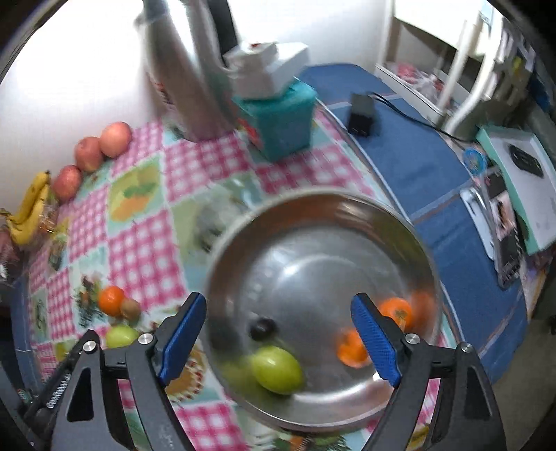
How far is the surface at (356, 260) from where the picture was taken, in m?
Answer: Approx. 0.212 metres
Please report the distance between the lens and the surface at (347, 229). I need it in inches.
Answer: Approx. 8.6 inches
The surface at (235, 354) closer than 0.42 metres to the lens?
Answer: Yes
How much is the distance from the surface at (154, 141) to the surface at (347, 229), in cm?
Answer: Approx. 35.5 centimetres
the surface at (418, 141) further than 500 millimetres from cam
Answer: No
